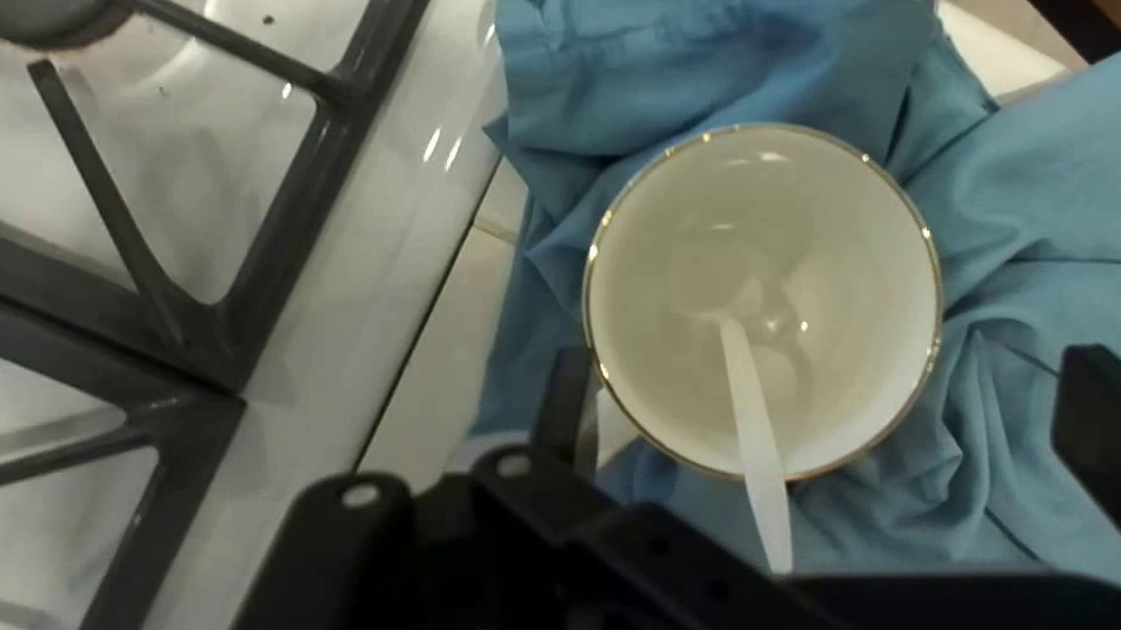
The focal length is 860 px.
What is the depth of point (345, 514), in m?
0.103
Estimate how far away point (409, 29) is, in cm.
31.0
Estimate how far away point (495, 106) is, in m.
0.314
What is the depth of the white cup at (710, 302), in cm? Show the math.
Actual span ≈ 9.2 cm
Edge pixels: (585, 302), (941, 302)
Apparent span = 941 - 585 = 356 px
Depth = focal length × actual span / apparent span = 860 × 9.2 / 356 = 22.2 cm
